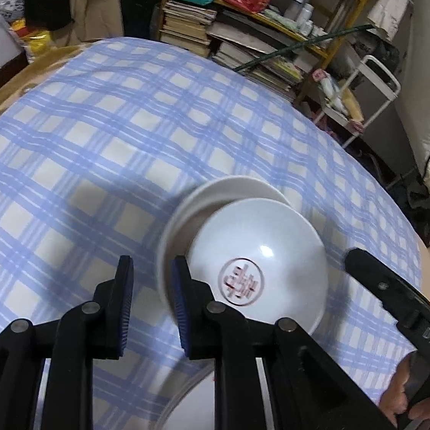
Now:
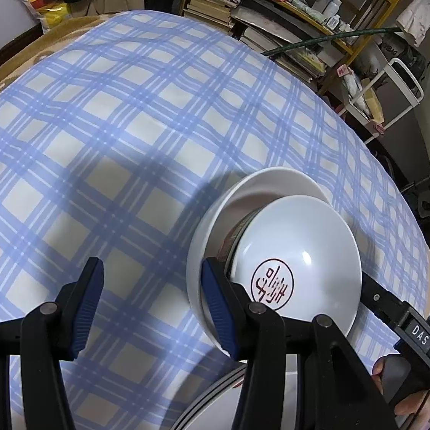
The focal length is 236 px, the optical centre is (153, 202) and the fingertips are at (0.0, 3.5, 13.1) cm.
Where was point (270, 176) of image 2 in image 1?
[230, 184]
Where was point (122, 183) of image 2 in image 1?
[99, 201]
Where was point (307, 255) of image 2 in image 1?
[269, 252]
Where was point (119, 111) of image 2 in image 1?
[96, 138]
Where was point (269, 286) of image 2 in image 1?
[237, 283]
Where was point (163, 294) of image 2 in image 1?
[141, 296]
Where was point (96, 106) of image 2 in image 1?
[76, 134]
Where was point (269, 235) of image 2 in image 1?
[230, 236]
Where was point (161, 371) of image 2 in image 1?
[144, 367]
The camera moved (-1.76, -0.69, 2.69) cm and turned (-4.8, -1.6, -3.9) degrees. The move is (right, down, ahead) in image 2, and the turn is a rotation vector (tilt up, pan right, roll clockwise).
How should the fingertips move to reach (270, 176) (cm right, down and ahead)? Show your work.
Match in image 1: (230, 184)
Lens distortion: too large to triangulate
Depth by eye: about 14.4 cm
Right of the camera: about 7.9 cm
Down from the camera: about -1.7 cm
Offset = (right, down, depth) - fingertips = (7.9, -1.7, 14.4) - (0.0, 3.5, 13.1) = (7.9, -5.2, 1.3) cm
Between the fingers? no
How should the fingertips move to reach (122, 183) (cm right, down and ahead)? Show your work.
Match in image 1: (99, 201)
Lens distortion: small
Without the rotation = (99, 201) rotated by (4.8, 1.6, 3.9) degrees = (107, 178)
Disparity in x = 107 - 122 = -15 px
Pixels from centre = 107 - 153 = -46 px
Depth = (focal length * move right - pixels from centre * move ahead) / disparity = (236 * (-1.76) - (-46) * 2.69) / (-15) = (-415.36 - (-123.74)) / (-15) = -291.62 / (-15) = 19.4 cm
Right of the camera = (x - centre x) * depth / focal length = (122 - 153) * 19.4 / 236 = -2.5 cm
Down from the camera = (y - centre y) * depth / focal length = (183 - 202) * 19.4 / 236 = -1.6 cm
Offset = (right, down, depth) - fingertips = (-2.5, -1.6, 19.4) - (0.0, 3.5, 13.1) = (-2.5, -5.1, 6.3) cm
Between the fingers? no
